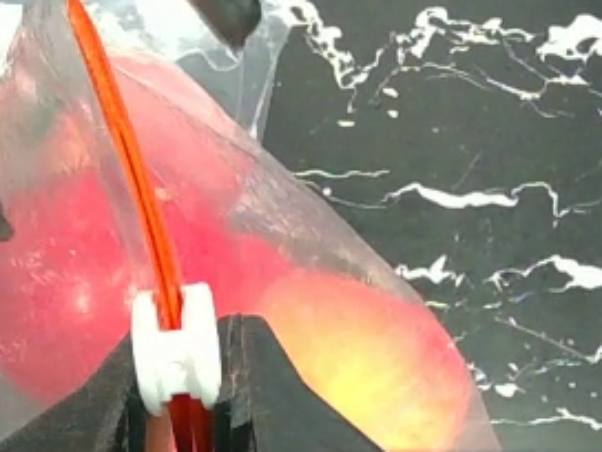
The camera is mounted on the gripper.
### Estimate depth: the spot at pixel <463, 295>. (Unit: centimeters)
41.3cm

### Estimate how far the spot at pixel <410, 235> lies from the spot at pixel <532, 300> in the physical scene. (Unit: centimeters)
6.4cm

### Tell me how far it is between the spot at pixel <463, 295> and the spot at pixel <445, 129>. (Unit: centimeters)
8.4cm

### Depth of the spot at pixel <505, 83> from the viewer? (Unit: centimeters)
44.8cm

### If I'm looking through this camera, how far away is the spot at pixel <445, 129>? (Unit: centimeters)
43.8cm

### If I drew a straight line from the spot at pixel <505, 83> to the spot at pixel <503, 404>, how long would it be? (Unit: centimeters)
16.1cm

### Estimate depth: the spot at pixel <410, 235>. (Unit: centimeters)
42.0cm

